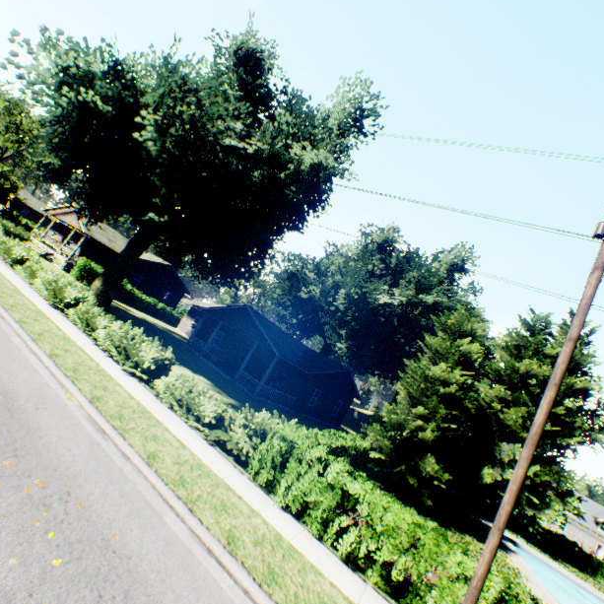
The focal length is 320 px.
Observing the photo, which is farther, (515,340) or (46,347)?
(515,340)

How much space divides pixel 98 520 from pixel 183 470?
270 cm

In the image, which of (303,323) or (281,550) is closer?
(281,550)

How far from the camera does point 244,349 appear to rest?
32.1 meters

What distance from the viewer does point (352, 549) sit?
8595 millimetres

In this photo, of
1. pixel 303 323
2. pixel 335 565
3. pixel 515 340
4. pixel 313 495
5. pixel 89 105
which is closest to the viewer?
pixel 335 565

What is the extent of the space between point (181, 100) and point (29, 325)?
37.6 feet

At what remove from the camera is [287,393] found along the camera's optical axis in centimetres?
2725

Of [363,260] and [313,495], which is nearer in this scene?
[313,495]

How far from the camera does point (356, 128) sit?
21.9m

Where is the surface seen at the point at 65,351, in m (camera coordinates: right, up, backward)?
(-7.95, -1.67, -10.78)

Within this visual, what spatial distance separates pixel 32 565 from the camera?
12.3ft

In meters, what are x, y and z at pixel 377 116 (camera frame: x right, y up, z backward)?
(4.99, 12.08, -20.55)

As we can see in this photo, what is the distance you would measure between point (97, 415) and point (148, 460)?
1.90 metres

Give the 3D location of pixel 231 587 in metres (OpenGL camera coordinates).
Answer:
(-1.13, -4.58, -5.05)

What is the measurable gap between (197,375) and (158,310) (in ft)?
78.1

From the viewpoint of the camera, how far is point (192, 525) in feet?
19.3

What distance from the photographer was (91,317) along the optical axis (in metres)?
14.9

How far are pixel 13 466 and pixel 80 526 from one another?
1.52 m

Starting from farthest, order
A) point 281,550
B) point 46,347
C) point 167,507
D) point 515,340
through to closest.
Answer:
point 515,340, point 46,347, point 281,550, point 167,507

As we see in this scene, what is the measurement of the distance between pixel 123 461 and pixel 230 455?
13.3ft

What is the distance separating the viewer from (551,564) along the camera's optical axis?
83.5 ft

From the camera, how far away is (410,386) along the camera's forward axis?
18.3 meters
